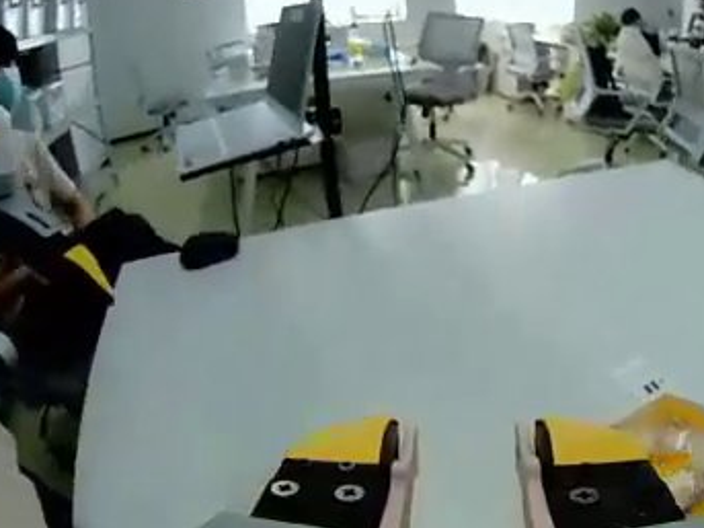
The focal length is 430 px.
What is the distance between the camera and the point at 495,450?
342 millimetres

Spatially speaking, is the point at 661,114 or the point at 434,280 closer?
the point at 434,280

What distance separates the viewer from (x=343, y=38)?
7.983 ft

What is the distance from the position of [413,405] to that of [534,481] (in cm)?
33.3

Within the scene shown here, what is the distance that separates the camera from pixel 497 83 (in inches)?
170.20

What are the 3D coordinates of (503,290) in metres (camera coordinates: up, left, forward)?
(-0.036, -0.189, 0.522)

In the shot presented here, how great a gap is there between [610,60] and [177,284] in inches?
94.93

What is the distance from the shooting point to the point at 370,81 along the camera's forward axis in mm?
1976

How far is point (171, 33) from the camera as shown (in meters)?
3.710

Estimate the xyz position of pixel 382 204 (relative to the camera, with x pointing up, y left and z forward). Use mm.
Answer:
(327, -168, 2384)

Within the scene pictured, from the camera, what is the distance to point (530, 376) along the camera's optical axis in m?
0.402

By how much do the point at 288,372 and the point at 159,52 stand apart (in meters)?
4.435

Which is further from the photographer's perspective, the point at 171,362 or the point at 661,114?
the point at 661,114

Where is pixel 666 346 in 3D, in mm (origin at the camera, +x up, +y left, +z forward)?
(-104, -344, 391)

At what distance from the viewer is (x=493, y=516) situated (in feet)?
0.952

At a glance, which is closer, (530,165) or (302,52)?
(302,52)

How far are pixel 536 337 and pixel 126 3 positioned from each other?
481.6 cm

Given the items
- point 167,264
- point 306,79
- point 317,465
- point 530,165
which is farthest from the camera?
point 530,165

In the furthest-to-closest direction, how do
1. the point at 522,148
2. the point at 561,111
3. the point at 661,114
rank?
the point at 561,111 → the point at 522,148 → the point at 661,114

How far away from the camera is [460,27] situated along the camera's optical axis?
2532 millimetres

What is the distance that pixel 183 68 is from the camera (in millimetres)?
3888

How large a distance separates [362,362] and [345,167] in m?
2.263

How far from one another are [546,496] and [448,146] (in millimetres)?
2945
